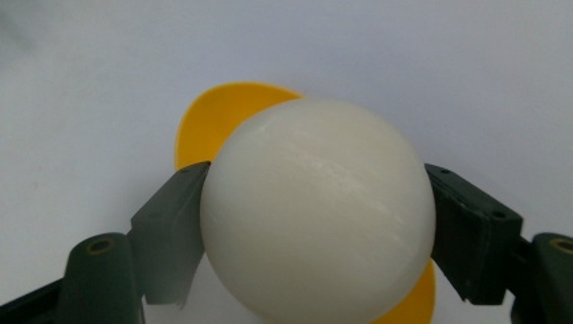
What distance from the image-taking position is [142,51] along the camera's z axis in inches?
8.70

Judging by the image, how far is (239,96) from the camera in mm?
141

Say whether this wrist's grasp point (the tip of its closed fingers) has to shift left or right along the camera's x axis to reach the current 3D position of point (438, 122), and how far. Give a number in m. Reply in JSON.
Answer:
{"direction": "right", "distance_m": 0.086}

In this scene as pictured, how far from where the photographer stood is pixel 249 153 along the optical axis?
7.2 centimetres

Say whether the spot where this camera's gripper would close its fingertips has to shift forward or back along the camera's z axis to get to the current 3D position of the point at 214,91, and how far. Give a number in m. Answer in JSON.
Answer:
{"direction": "forward", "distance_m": 0.025}

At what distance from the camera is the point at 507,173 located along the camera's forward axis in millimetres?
167

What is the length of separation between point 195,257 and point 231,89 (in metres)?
0.084

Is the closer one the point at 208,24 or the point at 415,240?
the point at 415,240

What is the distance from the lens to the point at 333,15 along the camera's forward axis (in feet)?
0.709

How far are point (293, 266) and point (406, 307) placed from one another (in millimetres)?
63

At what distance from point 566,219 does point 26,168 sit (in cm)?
32.8

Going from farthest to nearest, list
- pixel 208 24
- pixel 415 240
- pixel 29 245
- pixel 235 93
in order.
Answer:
pixel 208 24 > pixel 29 245 > pixel 235 93 > pixel 415 240

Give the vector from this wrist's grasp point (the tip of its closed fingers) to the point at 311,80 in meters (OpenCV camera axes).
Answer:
(0.008, -0.062, 0.087)

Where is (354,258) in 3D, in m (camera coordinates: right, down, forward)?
(0.015, 0.021, 0.065)

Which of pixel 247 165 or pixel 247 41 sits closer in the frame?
pixel 247 165

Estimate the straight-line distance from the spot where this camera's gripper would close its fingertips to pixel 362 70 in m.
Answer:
0.118

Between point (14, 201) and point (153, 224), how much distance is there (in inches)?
7.55

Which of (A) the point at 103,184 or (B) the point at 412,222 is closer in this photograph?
(B) the point at 412,222

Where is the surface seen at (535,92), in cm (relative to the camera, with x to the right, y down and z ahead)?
(15.6, -4.3, 18.2)

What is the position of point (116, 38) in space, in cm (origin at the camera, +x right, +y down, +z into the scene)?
(-13.2, -9.6, 22.8)

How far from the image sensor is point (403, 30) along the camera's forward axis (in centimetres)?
20.6

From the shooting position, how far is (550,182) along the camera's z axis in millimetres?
163

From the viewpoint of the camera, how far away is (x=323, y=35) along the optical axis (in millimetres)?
211

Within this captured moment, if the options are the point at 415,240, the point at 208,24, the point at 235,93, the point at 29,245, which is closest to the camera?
the point at 415,240

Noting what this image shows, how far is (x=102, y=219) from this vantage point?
17.9 centimetres
